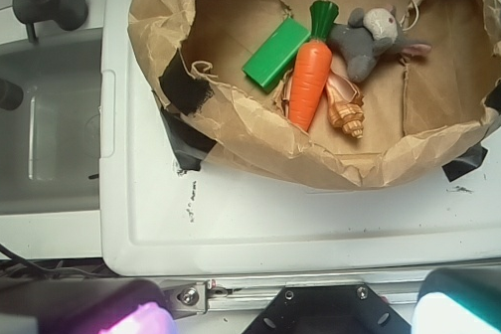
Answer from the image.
farther from lens, the carrot @ column 313, row 62 or the brown paper-lined tub:
The brown paper-lined tub
the green block physical width:
3 cm
straight-line distance the carrot @ column 313, row 62 to the grey plush bunny @ column 373, row 34:
5 cm
the green block longest visible dimension:
6 cm
